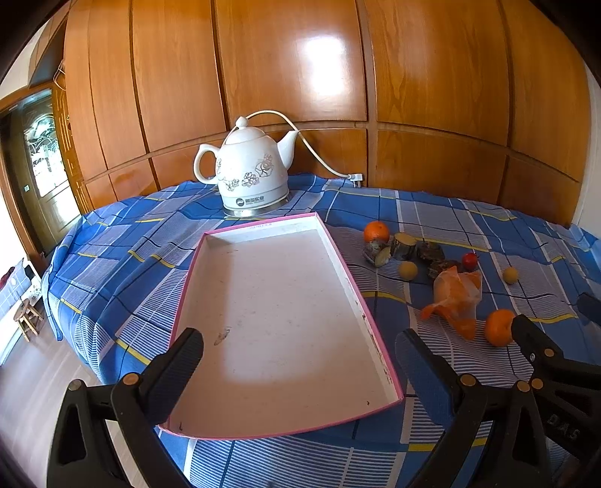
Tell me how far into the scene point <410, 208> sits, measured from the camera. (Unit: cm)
42.6
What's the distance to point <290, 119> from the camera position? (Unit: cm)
49.7
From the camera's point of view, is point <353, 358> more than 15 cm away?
yes
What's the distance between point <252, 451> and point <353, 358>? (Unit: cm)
12.2
